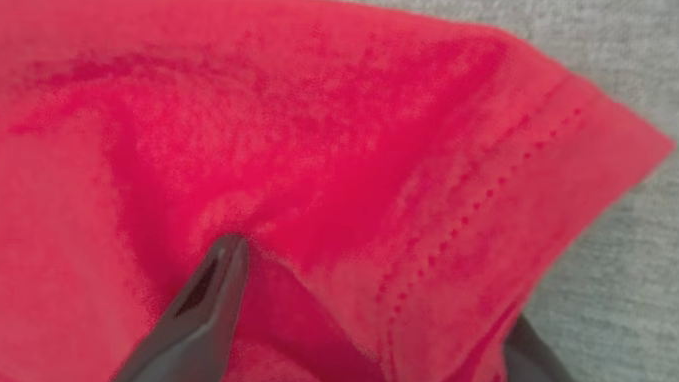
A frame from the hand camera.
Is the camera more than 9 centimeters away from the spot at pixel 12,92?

Yes

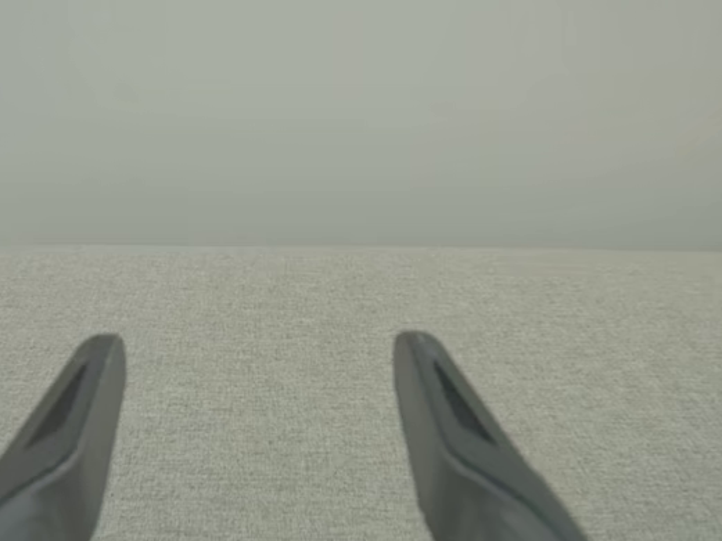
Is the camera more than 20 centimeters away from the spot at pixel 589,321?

Yes

